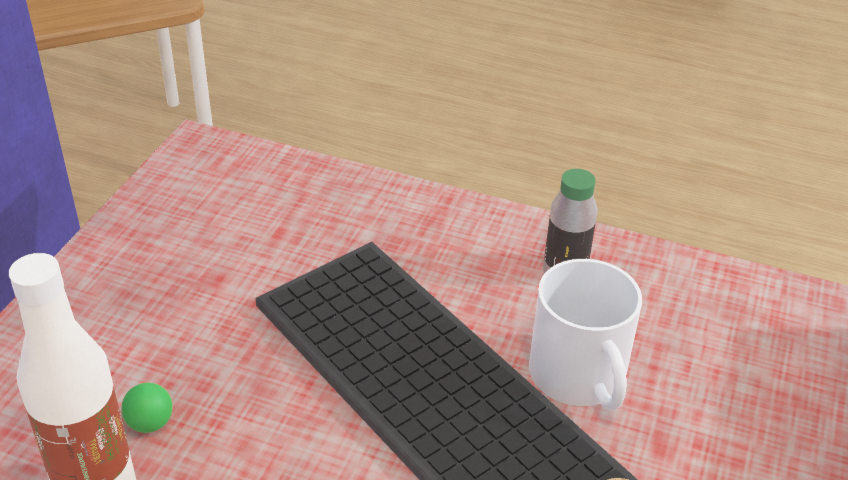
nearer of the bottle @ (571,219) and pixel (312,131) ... The bottle @ (571,219).
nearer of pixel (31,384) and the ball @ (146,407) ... Pixel (31,384).
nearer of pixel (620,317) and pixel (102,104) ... Pixel (620,317).
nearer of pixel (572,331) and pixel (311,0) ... Pixel (572,331).
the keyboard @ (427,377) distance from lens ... 36 in.
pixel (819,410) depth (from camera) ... 36 in.
